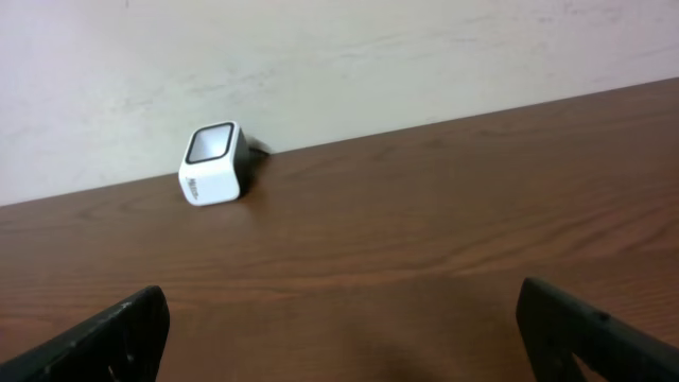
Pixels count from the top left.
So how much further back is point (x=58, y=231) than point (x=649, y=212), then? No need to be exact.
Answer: 249 millimetres.
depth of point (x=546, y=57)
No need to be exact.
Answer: 514 millimetres.
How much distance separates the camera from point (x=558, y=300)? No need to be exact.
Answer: 75 millimetres.
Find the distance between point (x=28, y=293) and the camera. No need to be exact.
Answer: 427 millimetres.
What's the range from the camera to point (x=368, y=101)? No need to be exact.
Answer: 565 millimetres.
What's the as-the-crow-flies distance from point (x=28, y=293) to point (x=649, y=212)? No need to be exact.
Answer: 689 millimetres.
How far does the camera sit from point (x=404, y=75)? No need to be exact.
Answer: 540 millimetres.
